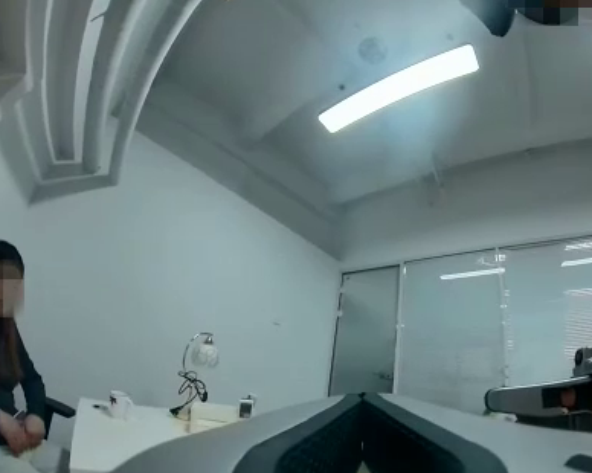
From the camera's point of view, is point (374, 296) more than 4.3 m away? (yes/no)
no

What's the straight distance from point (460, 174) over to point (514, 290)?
1.7 m

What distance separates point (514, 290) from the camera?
1.5 m

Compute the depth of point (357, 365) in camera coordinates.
2.4 m

